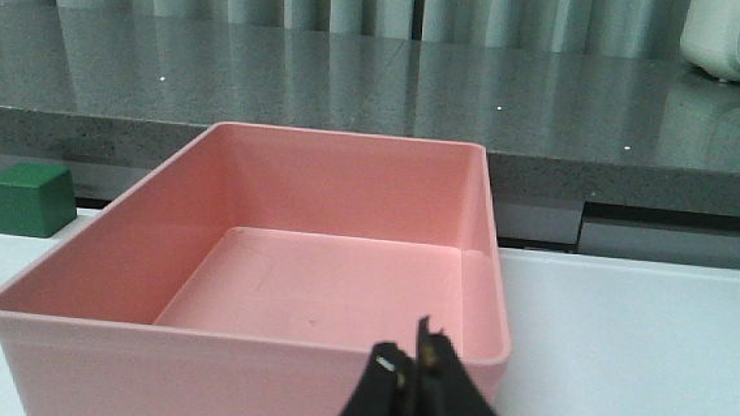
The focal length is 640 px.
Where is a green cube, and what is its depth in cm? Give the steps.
Pixel: (30, 194)
Endpoints: (32, 163), (32, 235)
Size in pixels = 235 − 163 = 72 px
Actual size ≈ 6.6 cm
Depth = focal length × actual size ÷ size in pixels = 640 × 6.6 ÷ 72 = 58.7 cm
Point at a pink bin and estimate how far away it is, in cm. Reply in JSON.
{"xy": [186, 342], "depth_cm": 28.3}
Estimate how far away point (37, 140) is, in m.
0.60
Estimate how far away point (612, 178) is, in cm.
57.0
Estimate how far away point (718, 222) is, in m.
0.59
